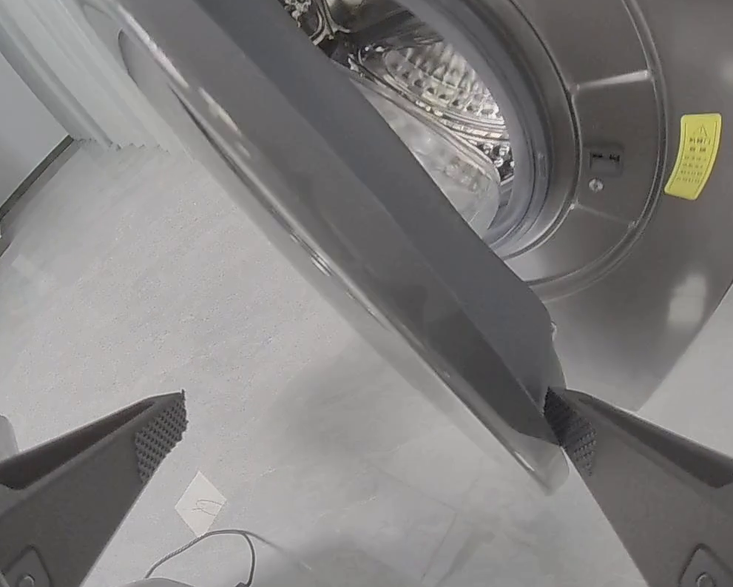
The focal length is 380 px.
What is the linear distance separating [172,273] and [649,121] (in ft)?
3.97

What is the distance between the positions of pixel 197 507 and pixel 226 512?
0.240 ft

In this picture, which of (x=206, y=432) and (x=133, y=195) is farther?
(x=133, y=195)

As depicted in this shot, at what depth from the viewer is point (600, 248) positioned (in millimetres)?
232

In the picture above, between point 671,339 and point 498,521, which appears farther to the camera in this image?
point 498,521

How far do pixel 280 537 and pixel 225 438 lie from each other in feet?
0.74

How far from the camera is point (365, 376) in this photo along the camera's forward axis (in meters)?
0.70

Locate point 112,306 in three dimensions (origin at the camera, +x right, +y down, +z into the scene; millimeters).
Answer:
(-828, 76, 1137)

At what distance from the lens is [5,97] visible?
1.82m

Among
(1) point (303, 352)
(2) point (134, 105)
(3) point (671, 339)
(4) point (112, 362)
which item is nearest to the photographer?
(3) point (671, 339)

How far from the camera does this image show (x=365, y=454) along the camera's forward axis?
62.9 centimetres

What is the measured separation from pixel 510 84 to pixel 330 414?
0.63 m

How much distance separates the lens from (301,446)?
0.68 metres

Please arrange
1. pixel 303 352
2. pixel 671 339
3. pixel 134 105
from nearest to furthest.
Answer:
1. pixel 671 339
2. pixel 303 352
3. pixel 134 105

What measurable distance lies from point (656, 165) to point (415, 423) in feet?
1.78

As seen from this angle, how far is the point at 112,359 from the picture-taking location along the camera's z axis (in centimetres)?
99.6

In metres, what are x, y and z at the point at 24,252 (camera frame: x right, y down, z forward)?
(-2.022, -0.137, 1.812)

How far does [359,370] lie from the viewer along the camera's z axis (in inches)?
28.20

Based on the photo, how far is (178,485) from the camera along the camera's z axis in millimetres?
718

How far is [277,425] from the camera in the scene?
71.6 centimetres

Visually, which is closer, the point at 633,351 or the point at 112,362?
the point at 633,351

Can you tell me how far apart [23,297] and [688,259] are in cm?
226.7

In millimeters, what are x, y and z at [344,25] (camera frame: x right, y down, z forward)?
(-33, -413, 505)
